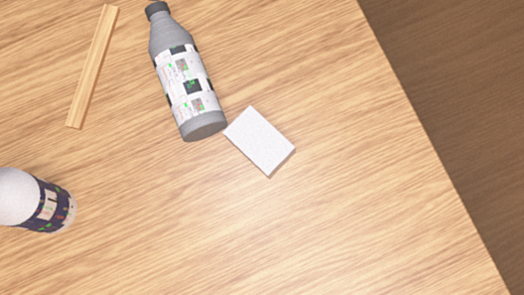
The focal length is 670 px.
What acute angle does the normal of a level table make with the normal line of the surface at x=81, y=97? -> 1°.
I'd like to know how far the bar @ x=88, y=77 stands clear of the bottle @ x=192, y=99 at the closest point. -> 4.5 centimeters.
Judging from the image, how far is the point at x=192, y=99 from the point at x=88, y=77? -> 15.4 centimeters.
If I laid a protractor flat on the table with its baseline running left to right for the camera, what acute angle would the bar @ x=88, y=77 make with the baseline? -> 76°.
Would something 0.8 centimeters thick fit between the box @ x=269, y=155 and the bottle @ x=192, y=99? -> No.
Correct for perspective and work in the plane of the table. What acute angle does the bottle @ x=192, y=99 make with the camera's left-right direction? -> 68°.
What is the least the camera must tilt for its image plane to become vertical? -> 77°.
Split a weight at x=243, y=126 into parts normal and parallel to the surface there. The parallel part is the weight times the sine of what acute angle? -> 0°.
